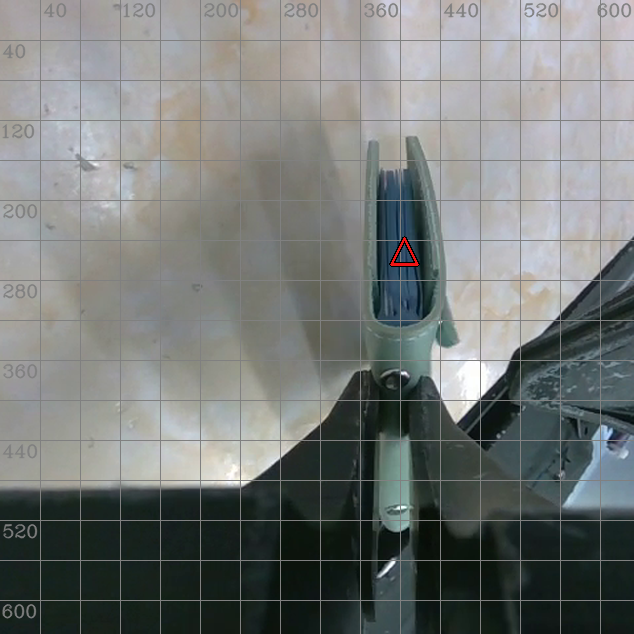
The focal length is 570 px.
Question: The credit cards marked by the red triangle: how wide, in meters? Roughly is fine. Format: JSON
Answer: {"estimate_m": 0.01}

